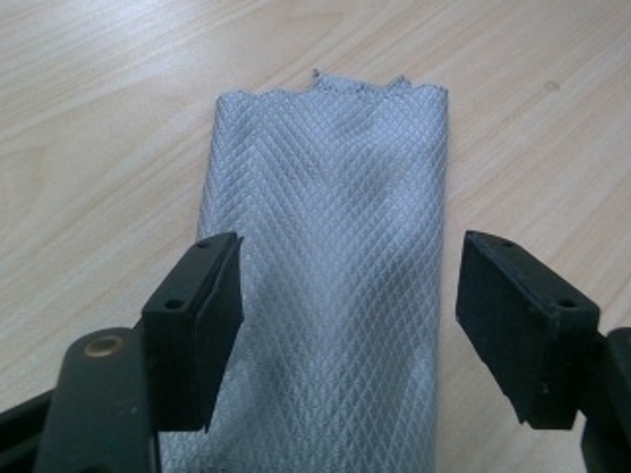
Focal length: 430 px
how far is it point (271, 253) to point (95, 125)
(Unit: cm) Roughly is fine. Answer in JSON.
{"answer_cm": 9}
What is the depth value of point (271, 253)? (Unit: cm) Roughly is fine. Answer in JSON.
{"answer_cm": 12}
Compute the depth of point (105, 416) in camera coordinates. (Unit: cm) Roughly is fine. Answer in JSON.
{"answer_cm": 5}
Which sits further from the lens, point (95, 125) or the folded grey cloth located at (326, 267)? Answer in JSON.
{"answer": "point (95, 125)"}
